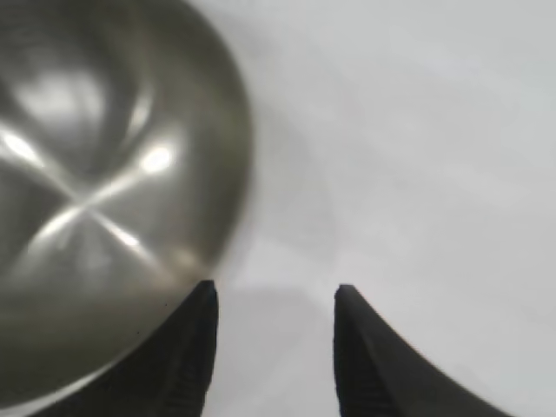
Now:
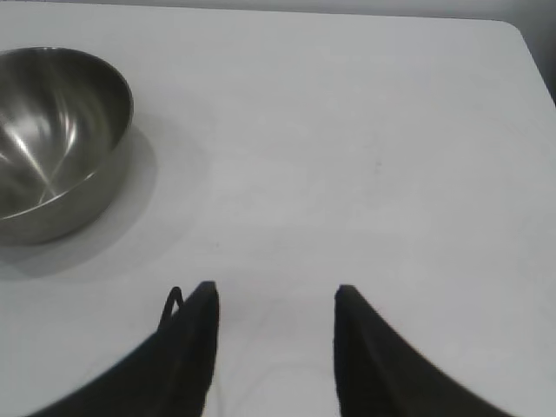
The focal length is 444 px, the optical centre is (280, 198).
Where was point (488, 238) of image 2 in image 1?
out of view
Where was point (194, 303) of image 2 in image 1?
on the gripper
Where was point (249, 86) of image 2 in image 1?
[291, 147]
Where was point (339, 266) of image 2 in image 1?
out of view
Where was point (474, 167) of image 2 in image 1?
out of view
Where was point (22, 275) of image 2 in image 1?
out of view
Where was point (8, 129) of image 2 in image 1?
out of view
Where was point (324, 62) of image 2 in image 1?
[400, 98]
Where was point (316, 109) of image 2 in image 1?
[391, 191]
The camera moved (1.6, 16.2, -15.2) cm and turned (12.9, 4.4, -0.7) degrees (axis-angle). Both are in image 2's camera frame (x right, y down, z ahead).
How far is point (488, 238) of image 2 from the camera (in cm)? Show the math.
Match in image 1: out of view, so can't triangulate
Depth ≈ 36.9 cm
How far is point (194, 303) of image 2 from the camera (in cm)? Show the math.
Match in image 1: it moves with the camera, so can't triangulate
Depth ≈ 10.4 cm
